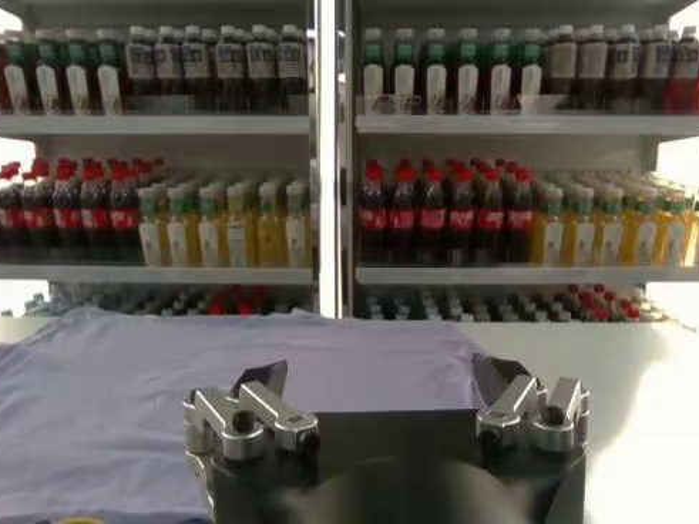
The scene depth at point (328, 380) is 0.47 meters.
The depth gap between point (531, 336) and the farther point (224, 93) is 0.56 meters.
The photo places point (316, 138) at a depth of 0.99 meters.
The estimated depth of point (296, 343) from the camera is 0.56 meters.
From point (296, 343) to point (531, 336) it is 0.29 meters.
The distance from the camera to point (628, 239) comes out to 1.10 meters.
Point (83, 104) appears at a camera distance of 1.15 meters.
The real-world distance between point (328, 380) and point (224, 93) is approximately 0.88 meters.
